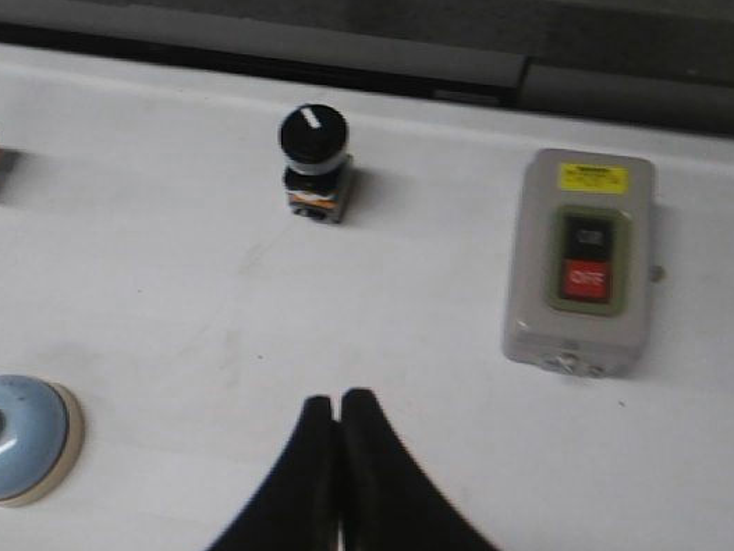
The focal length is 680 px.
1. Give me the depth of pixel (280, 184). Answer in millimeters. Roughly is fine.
About 398mm
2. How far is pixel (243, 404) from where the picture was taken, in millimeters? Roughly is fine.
About 349mm
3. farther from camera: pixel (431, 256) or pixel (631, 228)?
Pixel (431, 256)
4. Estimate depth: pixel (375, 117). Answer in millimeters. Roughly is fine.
About 414mm
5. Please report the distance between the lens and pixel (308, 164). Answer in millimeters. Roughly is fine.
About 331mm
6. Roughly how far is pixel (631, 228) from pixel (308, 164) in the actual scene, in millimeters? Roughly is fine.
About 154mm
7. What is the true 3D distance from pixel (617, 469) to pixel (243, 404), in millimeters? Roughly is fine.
About 183mm
